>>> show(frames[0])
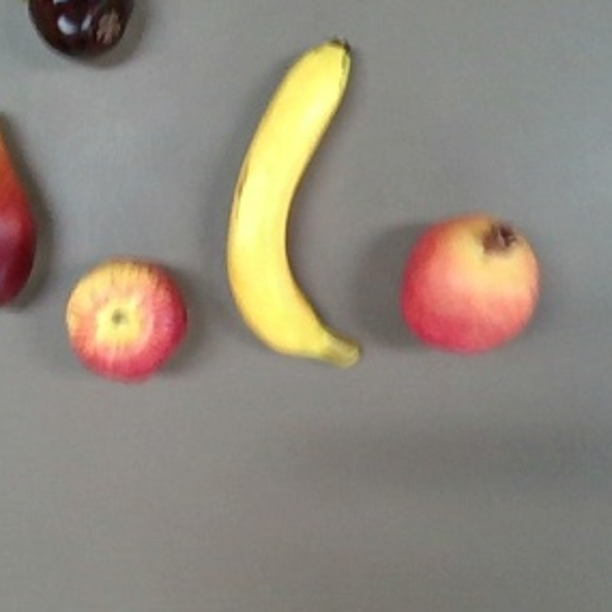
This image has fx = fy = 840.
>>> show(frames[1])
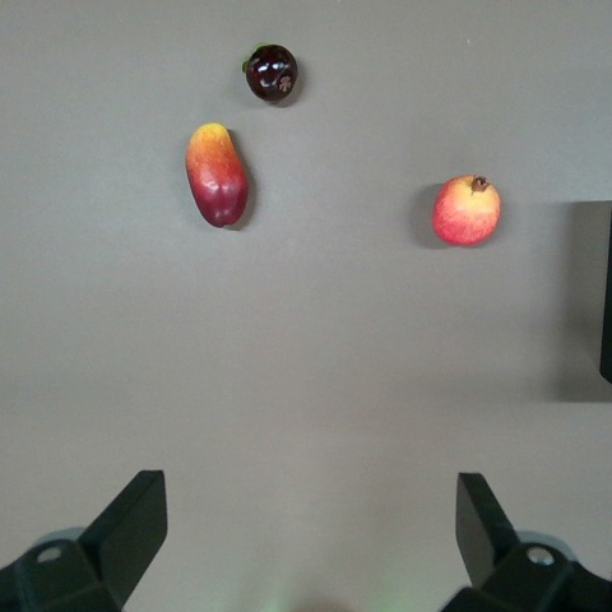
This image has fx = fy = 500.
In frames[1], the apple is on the right.
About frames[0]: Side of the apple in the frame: left.
